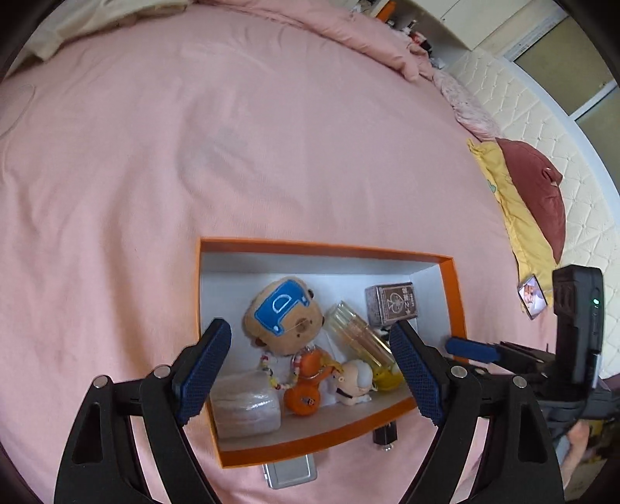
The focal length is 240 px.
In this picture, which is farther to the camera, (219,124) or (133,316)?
(219,124)

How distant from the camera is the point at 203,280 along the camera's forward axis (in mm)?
171

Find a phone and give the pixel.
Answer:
(532, 296)

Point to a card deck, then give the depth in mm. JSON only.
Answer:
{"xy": [391, 304], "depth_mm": 217}

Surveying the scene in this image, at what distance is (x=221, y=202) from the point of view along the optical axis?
0.20 meters

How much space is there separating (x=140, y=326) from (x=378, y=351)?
7.59 inches

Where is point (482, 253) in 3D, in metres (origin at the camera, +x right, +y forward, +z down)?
(0.346, 0.380, -0.013)

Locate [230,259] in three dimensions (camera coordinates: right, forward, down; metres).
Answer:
(-0.050, 0.152, 0.000)

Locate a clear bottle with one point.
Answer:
[357, 333]

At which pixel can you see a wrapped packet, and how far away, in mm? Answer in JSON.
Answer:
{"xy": [246, 407], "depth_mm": 118}

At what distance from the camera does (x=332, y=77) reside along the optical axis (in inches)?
15.17

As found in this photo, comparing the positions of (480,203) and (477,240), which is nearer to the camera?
(477,240)

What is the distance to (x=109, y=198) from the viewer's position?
0.485ft

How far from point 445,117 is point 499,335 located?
75.2cm

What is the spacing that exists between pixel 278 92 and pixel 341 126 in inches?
4.30

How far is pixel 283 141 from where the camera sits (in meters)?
0.26

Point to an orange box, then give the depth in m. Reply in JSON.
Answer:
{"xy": [326, 246], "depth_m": 0.149}

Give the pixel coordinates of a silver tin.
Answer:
(291, 471)

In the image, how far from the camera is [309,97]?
12.52 inches

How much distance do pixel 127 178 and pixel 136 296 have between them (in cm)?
11.0

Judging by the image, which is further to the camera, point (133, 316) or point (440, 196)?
point (440, 196)

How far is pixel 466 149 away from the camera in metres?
0.60

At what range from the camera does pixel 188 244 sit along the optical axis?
0.17m
